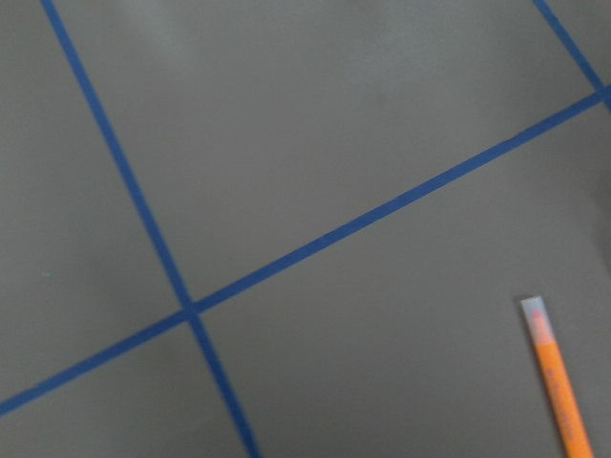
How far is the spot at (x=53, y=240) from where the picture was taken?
~14.6 inches
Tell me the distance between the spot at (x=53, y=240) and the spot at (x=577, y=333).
~17.3 inches
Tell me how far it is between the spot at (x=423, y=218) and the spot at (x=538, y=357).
~5.6 inches
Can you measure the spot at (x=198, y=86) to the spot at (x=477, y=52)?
~10.0 inches
